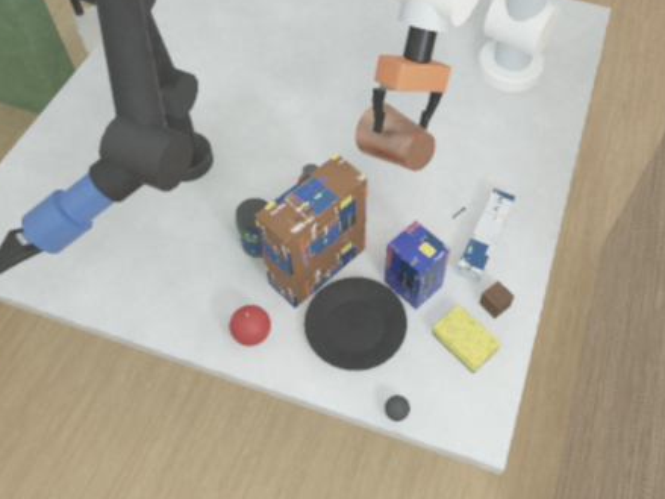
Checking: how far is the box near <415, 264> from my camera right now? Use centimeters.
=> 109.1
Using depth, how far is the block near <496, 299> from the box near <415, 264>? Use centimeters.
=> 16.5
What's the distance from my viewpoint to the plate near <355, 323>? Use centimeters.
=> 117.5
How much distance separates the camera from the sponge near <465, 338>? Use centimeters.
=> 112.6
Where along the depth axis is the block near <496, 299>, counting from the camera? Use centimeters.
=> 115.2
